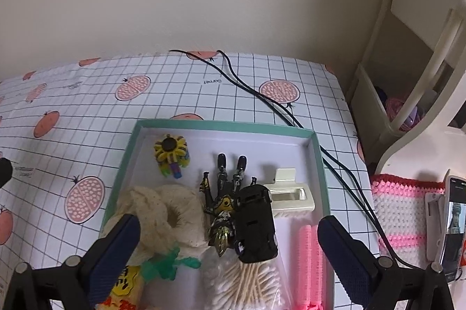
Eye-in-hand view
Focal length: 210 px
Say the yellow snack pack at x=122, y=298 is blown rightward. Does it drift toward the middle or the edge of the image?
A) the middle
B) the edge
A
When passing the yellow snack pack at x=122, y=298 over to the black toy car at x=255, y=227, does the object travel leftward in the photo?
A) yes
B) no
B
